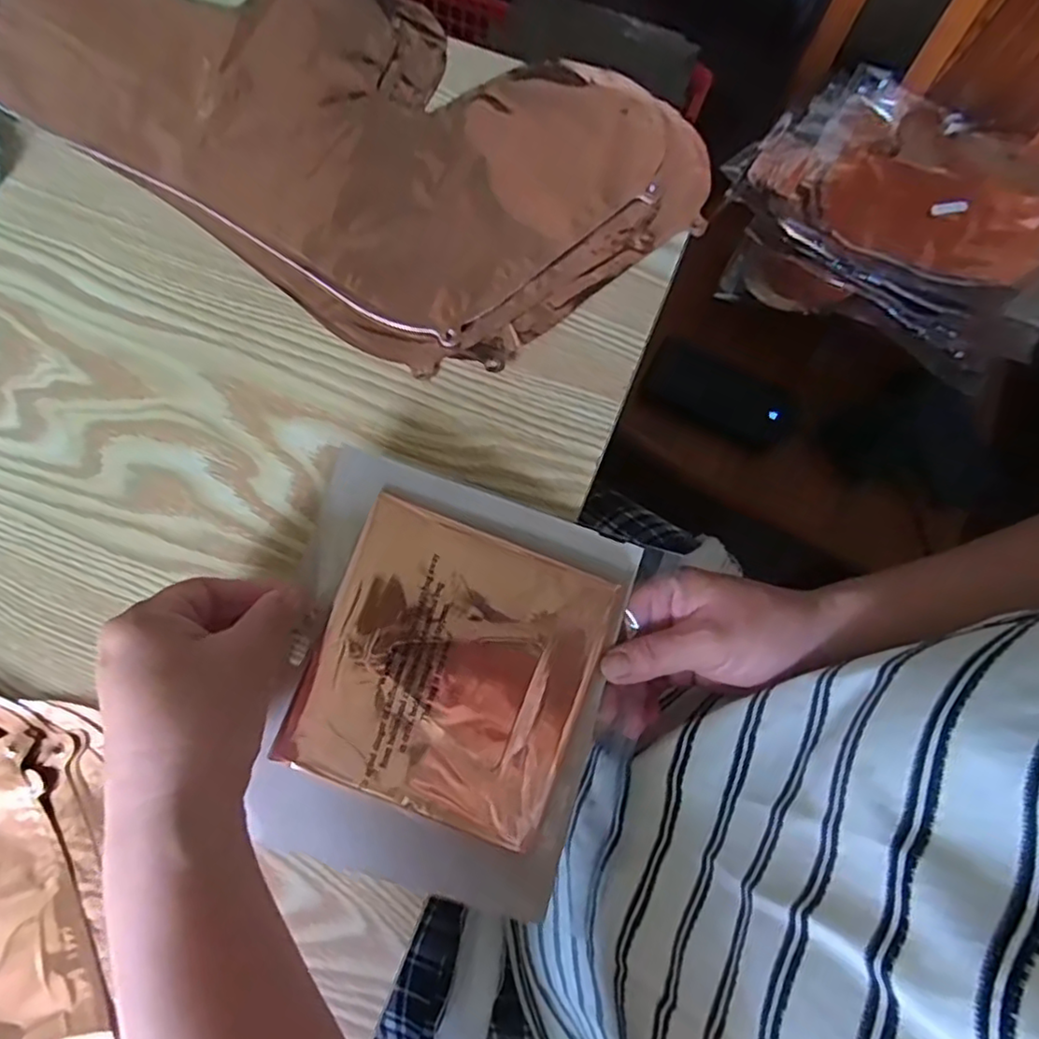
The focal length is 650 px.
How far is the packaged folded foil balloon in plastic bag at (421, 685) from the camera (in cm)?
31.7
